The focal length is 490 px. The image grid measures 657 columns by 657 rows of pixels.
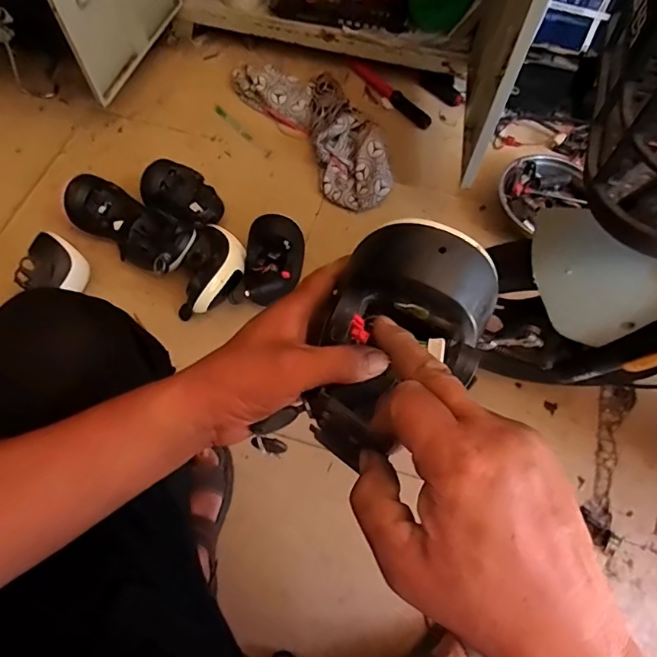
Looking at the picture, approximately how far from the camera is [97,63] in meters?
0.985

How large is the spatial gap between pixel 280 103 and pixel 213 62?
259 mm

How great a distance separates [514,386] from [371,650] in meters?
0.474

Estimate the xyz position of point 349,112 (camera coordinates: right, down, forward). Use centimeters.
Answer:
(4.6, -47.6, 107.9)

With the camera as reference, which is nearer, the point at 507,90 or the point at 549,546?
the point at 549,546

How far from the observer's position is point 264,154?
1.107 m

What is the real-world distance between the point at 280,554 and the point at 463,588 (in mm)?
618

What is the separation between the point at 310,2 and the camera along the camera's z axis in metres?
1.113

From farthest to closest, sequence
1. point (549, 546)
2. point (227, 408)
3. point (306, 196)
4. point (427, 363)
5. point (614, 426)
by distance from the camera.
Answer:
1. point (306, 196)
2. point (614, 426)
3. point (227, 408)
4. point (427, 363)
5. point (549, 546)

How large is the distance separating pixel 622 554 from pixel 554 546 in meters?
0.704

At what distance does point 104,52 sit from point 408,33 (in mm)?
659

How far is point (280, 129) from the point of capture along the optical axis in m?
1.128

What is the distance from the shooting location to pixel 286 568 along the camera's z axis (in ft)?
2.462

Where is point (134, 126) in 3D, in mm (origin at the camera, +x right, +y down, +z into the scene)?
(-452, -471, 1141)

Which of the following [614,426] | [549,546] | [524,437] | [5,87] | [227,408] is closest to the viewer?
[549,546]

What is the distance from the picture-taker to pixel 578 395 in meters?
0.865

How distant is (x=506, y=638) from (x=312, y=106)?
1.113 m

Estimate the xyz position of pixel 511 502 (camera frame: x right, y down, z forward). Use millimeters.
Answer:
(77, 74, 207)

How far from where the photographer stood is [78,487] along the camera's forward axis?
0.289 meters

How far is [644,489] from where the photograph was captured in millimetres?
801

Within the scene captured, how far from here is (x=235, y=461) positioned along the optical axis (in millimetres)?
800

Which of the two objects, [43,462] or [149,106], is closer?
[43,462]

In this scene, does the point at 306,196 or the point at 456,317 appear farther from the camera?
the point at 306,196
